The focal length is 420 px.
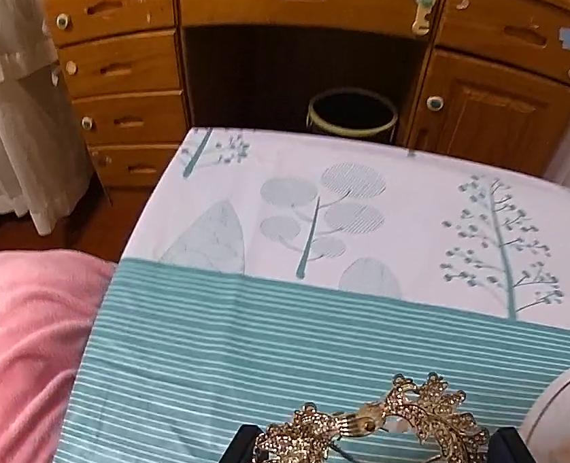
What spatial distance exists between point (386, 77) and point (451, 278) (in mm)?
1031

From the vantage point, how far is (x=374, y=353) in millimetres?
206

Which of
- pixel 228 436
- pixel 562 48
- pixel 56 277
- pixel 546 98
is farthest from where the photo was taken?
pixel 546 98

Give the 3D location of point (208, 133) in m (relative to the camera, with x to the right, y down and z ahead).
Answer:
(-0.064, -0.082, 0.335)

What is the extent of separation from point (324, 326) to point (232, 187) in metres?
0.12

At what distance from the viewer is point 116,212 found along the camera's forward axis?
118.1cm

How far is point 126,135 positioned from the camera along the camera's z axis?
3.343ft

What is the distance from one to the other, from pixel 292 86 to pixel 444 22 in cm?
60.4

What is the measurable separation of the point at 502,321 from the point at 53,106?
3.772 ft

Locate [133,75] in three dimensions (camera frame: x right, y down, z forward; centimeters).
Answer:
(-35.6, -37.0, 87.7)

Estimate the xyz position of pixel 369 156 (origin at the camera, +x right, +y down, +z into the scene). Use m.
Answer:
(0.061, -0.058, 0.309)

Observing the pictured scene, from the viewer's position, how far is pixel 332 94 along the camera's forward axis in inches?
45.92

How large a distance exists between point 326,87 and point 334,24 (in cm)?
47.8

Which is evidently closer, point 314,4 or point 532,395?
point 532,395

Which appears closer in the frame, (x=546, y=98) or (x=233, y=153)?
(x=233, y=153)

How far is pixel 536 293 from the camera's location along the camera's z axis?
0.741ft

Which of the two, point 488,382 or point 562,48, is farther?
point 562,48

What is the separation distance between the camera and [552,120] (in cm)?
75.2

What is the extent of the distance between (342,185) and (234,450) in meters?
0.22

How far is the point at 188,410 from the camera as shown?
0.19 meters

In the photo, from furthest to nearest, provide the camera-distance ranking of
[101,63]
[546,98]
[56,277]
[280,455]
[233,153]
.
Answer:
[101,63], [546,98], [56,277], [233,153], [280,455]

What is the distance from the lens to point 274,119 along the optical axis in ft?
4.09

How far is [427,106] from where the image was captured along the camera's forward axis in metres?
0.82
